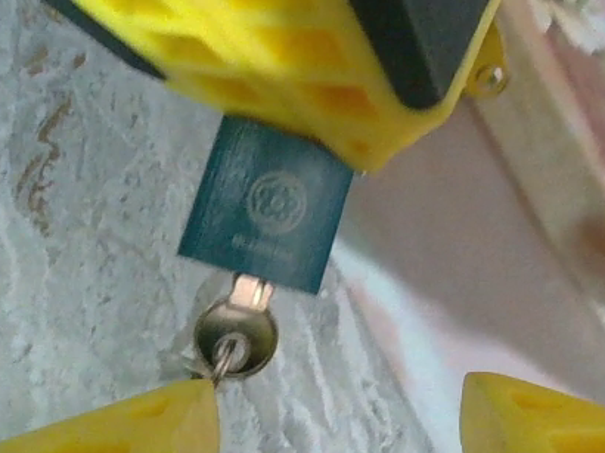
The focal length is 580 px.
Prompt: Seen from the camera, which is farther off, the spot at pixel [65, 210] or the small blue padlock at pixel [266, 205]?
Response: spot at pixel [65, 210]

Prompt: Let me check the distance from the spot at pixel [322, 45] to the silver key at pixel [236, 331]. Answer in cm. A rough figure will do. Digits only.
Response: 5

Prompt: Report the depth value at the spot at pixel [599, 325]. Answer in cm. A rough figure will do. Digits only.
Response: 12

Prompt: Would you say the spot at pixel [334, 95] is behind the silver key at pixel [236, 331], depth-wise, from the camera's view? (Y/N)
Response: N

Prompt: How much farther than the spot at pixel [511, 407] is the spot at pixel [196, 282] from the camera, in cm? A rough figure will do. Digits only.
Response: 7

Prompt: how far apart the spot at pixel [511, 407] and the spot at pixel [334, 95]
Answer in cm. A rough figure will do. Digits only.
Response: 5

Prompt: How far does the camera sit from the spot at pixel [322, 45], in cm? A rough figure will do. Digits only.
Response: 6

